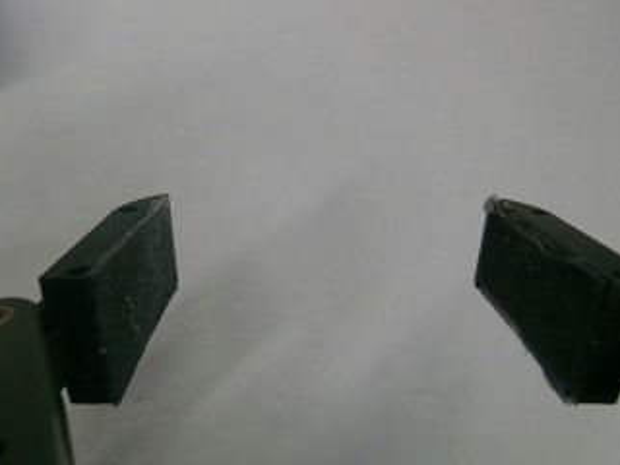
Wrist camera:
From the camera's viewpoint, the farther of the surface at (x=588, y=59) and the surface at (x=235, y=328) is the surface at (x=588, y=59).
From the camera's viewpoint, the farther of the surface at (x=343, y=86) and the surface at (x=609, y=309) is the surface at (x=343, y=86).
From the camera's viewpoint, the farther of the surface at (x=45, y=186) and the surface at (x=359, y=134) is the surface at (x=359, y=134).
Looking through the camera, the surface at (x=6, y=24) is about 15.7 centimetres away.
